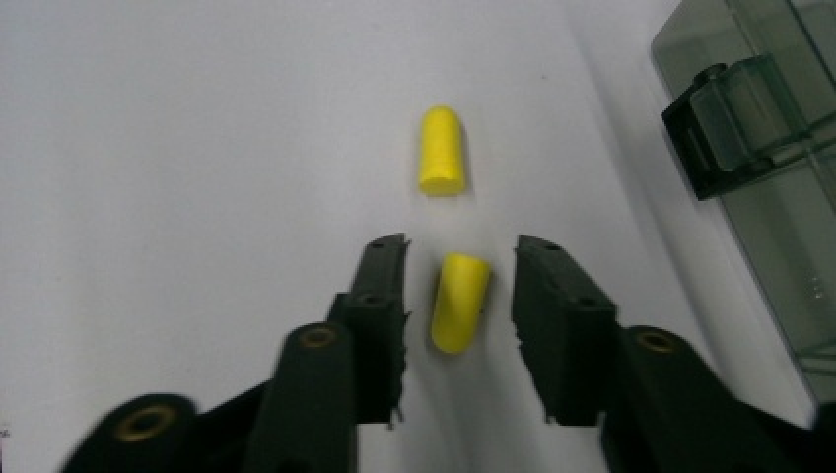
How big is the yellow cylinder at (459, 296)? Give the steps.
Real size ~ 2.5 cm
Edge pixels: (449, 353), (468, 256)
Apparent size = sqrt((468 - 449)**2 + (353 - 256)**2) = 99 px
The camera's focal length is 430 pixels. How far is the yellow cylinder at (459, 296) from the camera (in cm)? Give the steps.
Distance = focal length * real size / apparent size = 430 * 2.5 / 99 = 10.9 cm
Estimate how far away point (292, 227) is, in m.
0.12
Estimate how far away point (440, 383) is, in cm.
11.3
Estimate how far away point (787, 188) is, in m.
0.09
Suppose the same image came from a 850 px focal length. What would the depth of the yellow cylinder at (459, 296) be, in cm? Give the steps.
Distance = focal length * real size / apparent size = 850 * 2.5 / 99 = 21.5 cm
